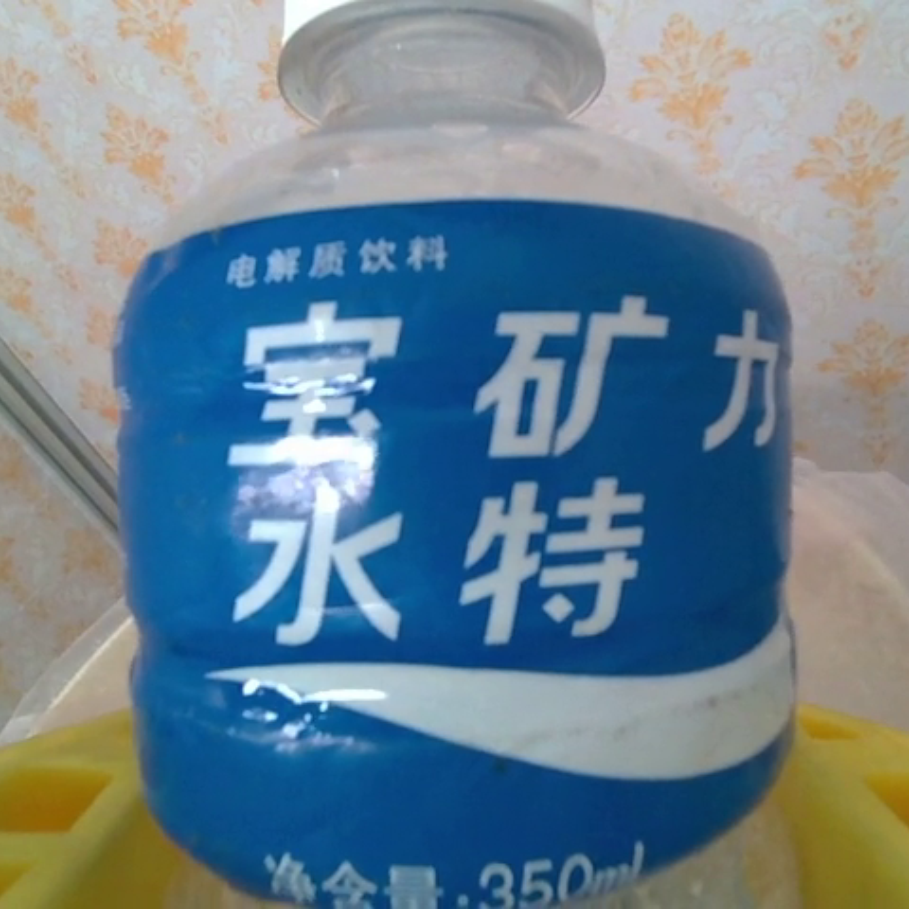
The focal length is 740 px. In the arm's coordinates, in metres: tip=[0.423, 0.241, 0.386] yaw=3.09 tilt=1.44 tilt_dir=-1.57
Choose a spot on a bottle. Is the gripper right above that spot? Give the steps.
Bottle: pixel (453, 358)
Where the gripper would land: (491, 726)
Gap right in the image ≈ 0.018 m (measured parallel to the ground, though from here the point appears left of the landing spot)
Gap up in the image ≈ -0.009 m (measured parallel to the ground, though from here the point appears above the landing spot)
Image right, in the arm's axes = (cos(yaw), sin(yaw)) = (cos(3.09), sin(3.09)) = (-0.999, 0.052)
Image up, in the arm's axes = (-sin(yaw), cos(yaw)) = (-0.052, -0.999)
Move = gap right × image right + gap up × image up = 0.018 × (-0.999, 0.052) + (-0.009) × (-0.052, -0.999) = (-0.018, 0.010) m
Target = tip + move = (0.423, 0.241) + (-0.018, 0.010) = (0.405, 0.251) m
Distance to move = √((-0.018)² + 0.010²) = 0.021 m
Lined up (within 0.02 m)? 0.021 ≥ 0.02, so no
